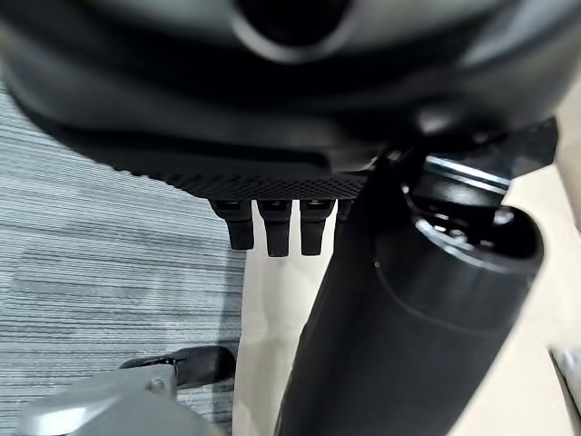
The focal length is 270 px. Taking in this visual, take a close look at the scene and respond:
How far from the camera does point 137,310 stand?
58.1 cm

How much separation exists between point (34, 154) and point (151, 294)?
39.2cm

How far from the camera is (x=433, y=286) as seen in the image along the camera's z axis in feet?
0.174

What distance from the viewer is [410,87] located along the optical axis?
4.7 centimetres

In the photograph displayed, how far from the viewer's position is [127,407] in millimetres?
83

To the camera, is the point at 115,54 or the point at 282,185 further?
the point at 282,185

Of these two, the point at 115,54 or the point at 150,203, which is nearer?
the point at 115,54

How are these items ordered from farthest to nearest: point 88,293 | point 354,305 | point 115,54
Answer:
1. point 88,293
2. point 354,305
3. point 115,54

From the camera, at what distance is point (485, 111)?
0.163ft

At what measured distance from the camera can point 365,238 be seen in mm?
62

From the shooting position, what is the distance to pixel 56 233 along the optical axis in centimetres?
56.6

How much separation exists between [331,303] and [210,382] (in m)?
0.570

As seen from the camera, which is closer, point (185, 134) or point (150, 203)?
point (185, 134)

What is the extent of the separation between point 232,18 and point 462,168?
0.159 ft

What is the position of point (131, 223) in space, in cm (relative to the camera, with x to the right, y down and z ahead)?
(-38.7, -1.0, 61.4)

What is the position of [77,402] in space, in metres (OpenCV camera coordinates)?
(-0.074, 0.056, 0.088)

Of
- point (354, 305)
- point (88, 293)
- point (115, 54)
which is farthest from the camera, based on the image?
point (88, 293)

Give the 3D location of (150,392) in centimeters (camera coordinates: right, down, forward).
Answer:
(-5.3, 5.7, 9.5)

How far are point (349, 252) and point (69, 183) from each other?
29.46 inches

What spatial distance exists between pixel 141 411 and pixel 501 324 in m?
0.098

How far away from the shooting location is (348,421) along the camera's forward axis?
0.071 m

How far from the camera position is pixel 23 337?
19.96 inches

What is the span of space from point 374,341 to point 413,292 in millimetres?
16
